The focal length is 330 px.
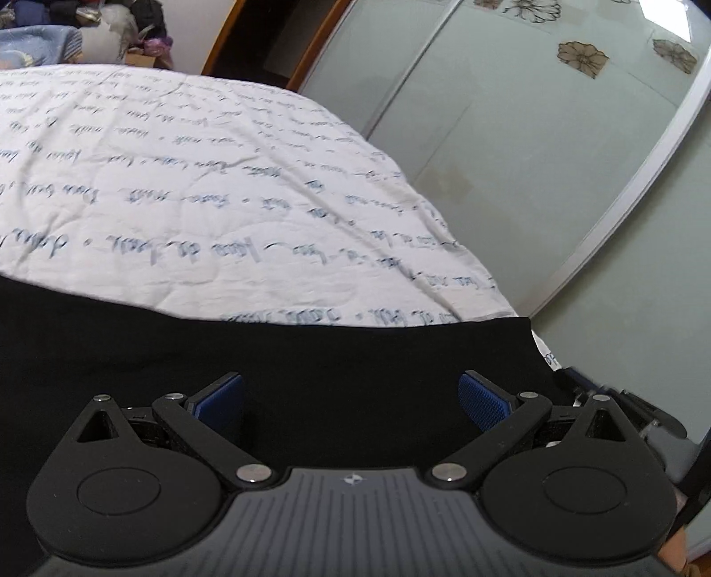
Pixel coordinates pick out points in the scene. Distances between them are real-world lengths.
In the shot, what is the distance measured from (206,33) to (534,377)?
281.6 centimetres

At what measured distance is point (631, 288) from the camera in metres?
0.448

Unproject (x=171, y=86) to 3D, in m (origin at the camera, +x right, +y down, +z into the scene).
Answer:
(-0.311, -0.359, 0.424)

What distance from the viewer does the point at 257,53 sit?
285.8cm

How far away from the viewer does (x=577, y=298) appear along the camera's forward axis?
541 millimetres

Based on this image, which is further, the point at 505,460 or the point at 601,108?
the point at 601,108

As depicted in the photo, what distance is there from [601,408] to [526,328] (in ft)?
1.104

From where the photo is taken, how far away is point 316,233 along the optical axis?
302 mm

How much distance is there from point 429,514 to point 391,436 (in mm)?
147

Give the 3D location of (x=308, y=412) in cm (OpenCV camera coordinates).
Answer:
(-2.5, 6.4, 17.4)

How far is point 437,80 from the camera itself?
30.13 inches

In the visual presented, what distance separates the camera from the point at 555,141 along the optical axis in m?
0.533

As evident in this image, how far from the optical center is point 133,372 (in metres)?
0.136

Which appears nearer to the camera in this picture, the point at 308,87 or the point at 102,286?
the point at 102,286

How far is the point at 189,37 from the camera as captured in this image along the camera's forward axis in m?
1.678

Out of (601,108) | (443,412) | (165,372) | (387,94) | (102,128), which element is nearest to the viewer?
(165,372)

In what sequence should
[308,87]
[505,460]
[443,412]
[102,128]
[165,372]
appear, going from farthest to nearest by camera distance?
[308,87] > [102,128] > [443,412] > [165,372] > [505,460]

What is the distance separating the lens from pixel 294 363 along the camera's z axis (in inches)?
7.57

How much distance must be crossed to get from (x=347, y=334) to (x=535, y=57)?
77.5 cm

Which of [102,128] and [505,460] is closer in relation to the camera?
[505,460]

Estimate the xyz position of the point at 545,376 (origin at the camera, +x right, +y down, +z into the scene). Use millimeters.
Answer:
(218, 92, 326)

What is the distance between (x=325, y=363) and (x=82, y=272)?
0.167 metres

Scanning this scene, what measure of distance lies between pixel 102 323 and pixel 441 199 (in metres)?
0.764
